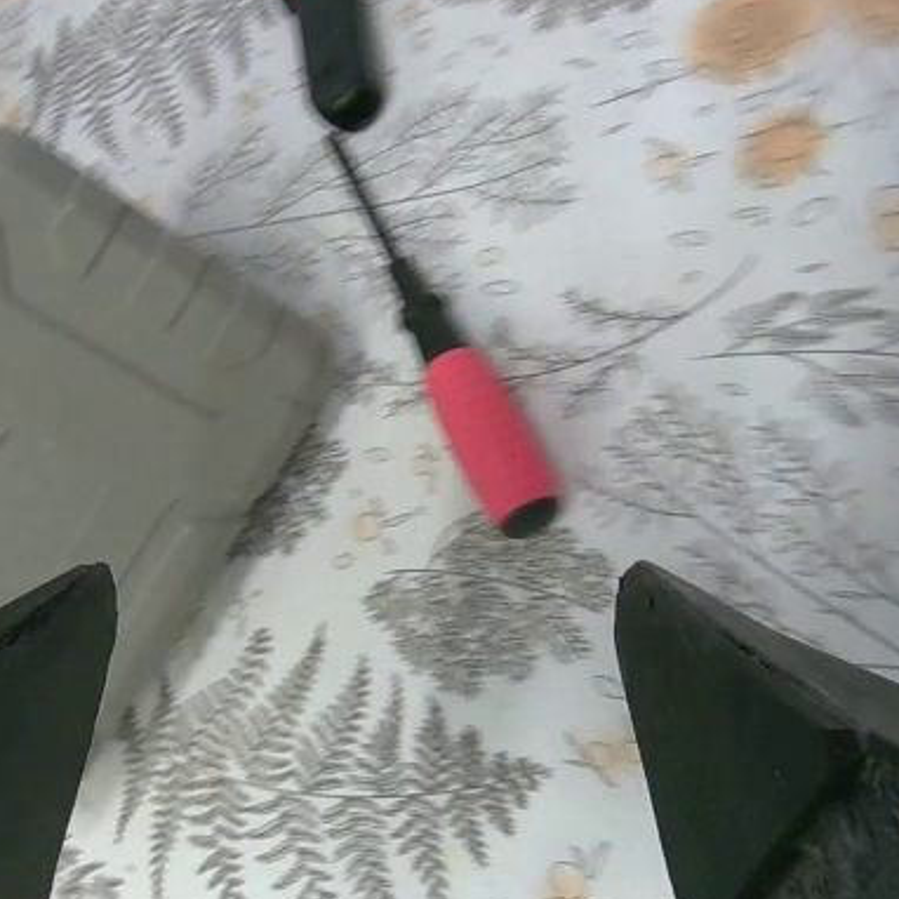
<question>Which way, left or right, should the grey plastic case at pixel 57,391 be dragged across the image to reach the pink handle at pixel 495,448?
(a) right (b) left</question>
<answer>(a) right</answer>
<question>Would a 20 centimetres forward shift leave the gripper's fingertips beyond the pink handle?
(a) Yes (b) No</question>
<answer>(a) Yes</answer>
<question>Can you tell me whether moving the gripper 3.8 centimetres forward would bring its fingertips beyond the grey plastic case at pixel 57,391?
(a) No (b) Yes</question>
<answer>(a) No</answer>
